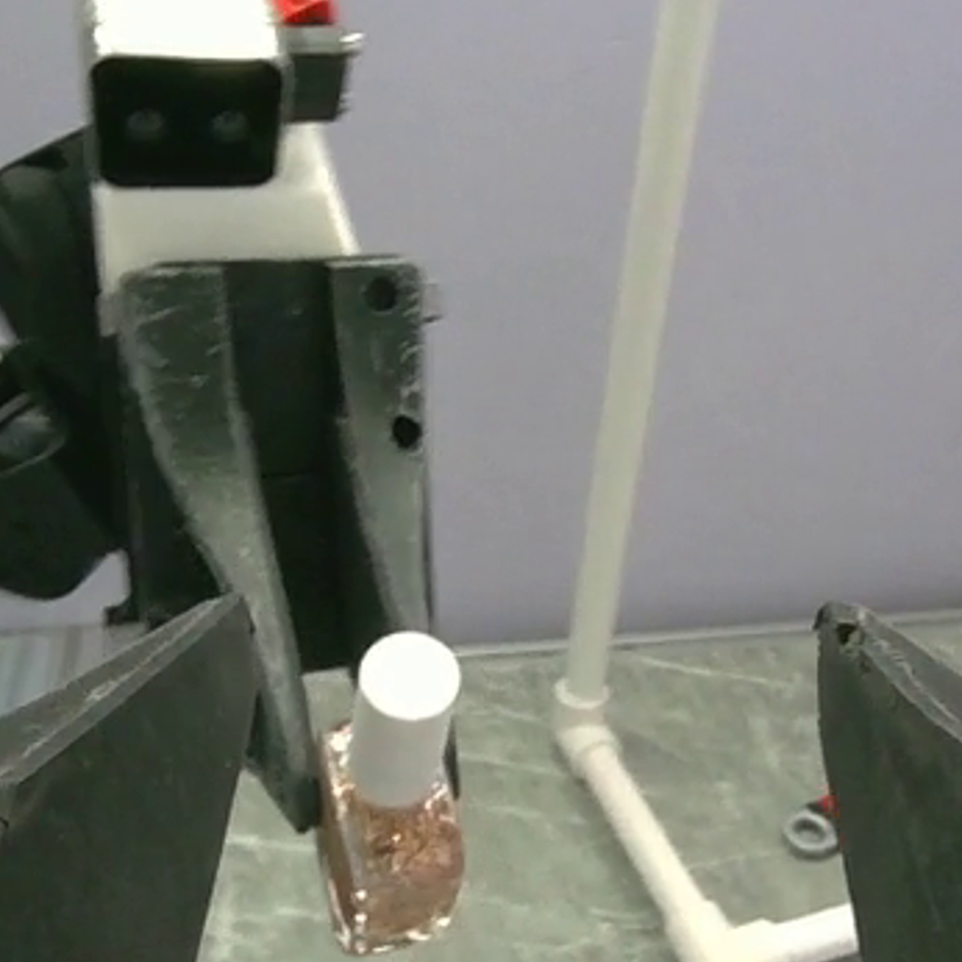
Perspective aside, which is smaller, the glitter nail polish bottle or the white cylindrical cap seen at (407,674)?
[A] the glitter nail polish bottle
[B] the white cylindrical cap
B

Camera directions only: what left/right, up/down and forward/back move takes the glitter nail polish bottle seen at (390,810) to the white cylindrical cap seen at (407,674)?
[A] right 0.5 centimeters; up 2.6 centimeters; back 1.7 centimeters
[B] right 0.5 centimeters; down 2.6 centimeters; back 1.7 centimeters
A

